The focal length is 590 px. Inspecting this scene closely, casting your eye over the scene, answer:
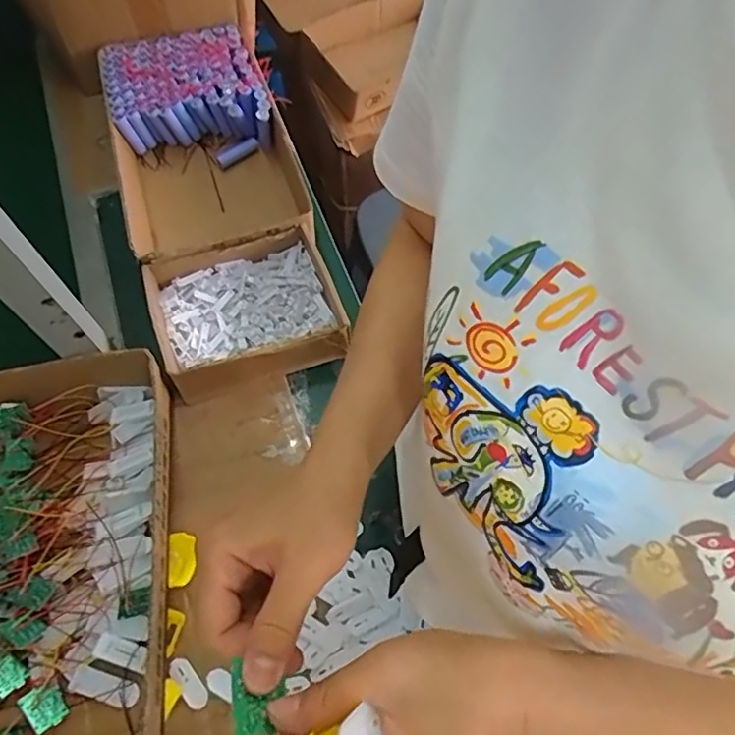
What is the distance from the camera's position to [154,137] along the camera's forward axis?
82.8 cm

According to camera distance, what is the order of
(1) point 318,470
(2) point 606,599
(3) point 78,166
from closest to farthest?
(2) point 606,599 < (1) point 318,470 < (3) point 78,166

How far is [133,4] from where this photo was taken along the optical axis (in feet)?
2.60

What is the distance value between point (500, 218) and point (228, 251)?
53.8cm

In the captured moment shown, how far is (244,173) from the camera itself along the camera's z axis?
33.72 inches

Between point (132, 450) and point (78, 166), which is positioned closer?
point (132, 450)

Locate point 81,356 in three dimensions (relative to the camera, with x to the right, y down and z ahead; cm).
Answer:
(-30.0, -1.2, 62.4)

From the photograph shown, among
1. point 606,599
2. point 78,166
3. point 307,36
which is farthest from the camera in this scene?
point 307,36

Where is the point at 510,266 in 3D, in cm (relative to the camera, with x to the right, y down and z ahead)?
(5.8, -4.1, 24.3)

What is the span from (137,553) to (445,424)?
1.275 feet

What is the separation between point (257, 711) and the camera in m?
0.27

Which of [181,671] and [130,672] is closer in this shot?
[130,672]

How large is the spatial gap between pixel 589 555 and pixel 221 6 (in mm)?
892

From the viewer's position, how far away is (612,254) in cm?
21.7

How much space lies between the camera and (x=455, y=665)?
0.27 metres

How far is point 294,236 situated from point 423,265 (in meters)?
0.38

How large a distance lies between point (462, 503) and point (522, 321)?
114 millimetres

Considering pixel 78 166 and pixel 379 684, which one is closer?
pixel 379 684

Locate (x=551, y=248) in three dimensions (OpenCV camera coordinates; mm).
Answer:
(72, -47, 232)

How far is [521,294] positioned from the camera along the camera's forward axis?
24.3 cm

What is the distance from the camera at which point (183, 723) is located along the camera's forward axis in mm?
546

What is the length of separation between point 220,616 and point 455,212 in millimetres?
222

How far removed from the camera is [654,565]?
0.703 feet
